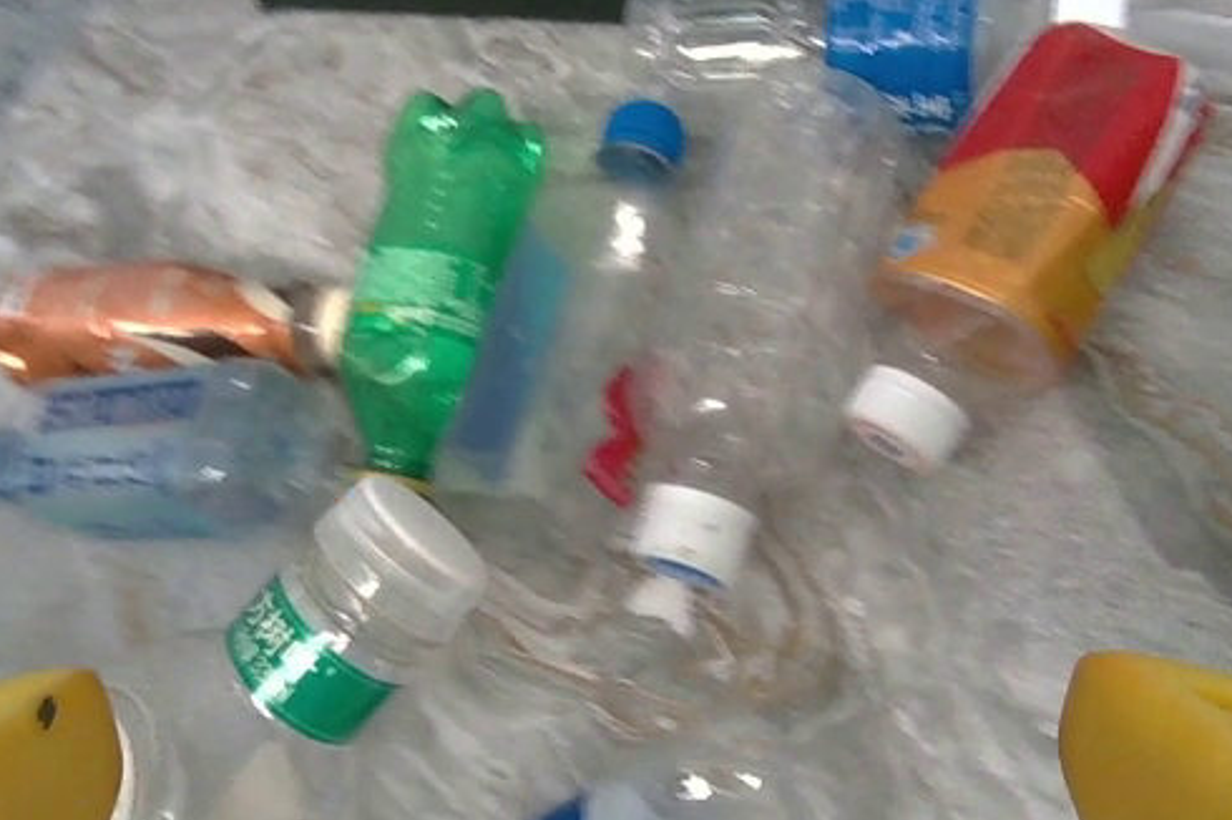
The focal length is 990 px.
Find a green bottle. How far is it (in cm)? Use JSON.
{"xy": [461, 162], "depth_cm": 34.7}
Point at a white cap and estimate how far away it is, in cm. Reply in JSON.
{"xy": [896, 413], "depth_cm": 26.6}
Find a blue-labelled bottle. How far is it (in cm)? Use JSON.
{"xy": [220, 448], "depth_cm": 32.7}
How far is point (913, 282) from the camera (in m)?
0.271
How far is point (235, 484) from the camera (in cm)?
32.8
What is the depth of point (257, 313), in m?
0.376
